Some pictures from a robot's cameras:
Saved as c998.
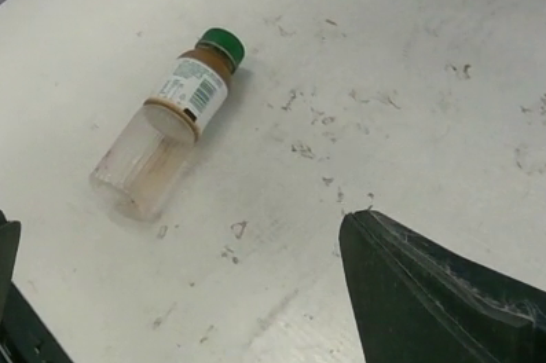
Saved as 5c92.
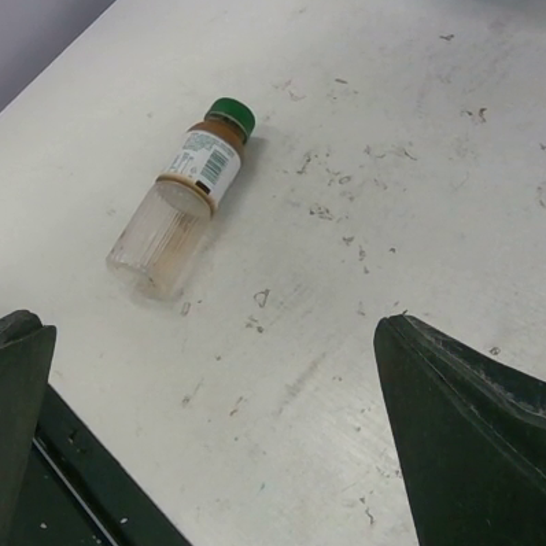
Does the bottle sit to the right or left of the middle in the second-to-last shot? left
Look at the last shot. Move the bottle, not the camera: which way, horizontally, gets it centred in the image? right
